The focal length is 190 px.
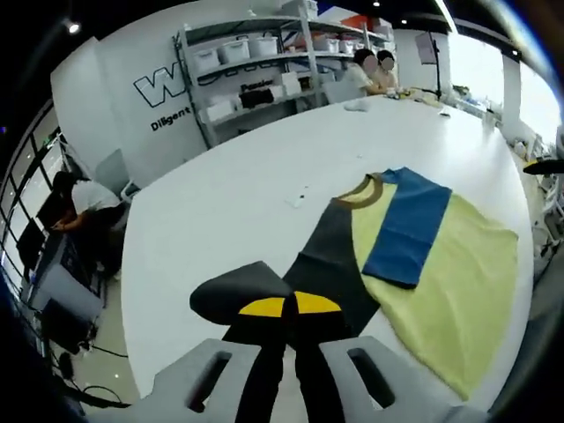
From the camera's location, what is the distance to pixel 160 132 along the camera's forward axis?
1.747 meters

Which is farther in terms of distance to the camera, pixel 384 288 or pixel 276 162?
pixel 276 162

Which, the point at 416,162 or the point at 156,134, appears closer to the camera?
the point at 416,162

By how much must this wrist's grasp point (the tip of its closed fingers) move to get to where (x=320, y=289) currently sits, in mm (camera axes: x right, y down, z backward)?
(50, 57, -115)

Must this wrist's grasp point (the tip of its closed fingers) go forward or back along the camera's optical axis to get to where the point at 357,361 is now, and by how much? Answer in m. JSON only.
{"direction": "back", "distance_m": 0.075}

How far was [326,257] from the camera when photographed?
27.3 centimetres

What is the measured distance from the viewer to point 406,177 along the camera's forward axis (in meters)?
0.373

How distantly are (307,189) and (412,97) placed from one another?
5.154ft

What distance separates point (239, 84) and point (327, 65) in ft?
5.534

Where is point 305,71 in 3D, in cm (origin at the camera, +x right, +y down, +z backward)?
(27.6, -201.7, -214.1)

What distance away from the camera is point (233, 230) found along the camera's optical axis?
1.187 feet

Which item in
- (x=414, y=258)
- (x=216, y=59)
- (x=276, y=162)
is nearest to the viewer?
(x=414, y=258)

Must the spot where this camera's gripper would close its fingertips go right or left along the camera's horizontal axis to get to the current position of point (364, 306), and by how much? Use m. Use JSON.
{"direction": "right", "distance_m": 0.104}

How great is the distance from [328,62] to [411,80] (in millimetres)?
2297

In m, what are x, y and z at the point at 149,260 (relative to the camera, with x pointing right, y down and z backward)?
(-0.317, 0.113, -0.338)

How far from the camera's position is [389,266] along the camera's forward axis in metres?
0.233

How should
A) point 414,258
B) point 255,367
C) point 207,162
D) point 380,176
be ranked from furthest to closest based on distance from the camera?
point 207,162 → point 380,176 → point 414,258 → point 255,367

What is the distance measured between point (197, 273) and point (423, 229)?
1.341ft

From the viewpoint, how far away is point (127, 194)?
45.72 inches

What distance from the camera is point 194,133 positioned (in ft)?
6.633

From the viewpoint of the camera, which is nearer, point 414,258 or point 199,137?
point 414,258

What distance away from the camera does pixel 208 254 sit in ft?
1.072

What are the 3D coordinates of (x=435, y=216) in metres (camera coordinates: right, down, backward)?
(0.289, 0.009, -0.276)

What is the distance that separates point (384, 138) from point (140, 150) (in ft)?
7.937

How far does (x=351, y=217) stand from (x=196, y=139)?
2353 millimetres

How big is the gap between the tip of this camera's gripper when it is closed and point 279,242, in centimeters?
19.4

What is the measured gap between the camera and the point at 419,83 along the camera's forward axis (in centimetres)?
274.0
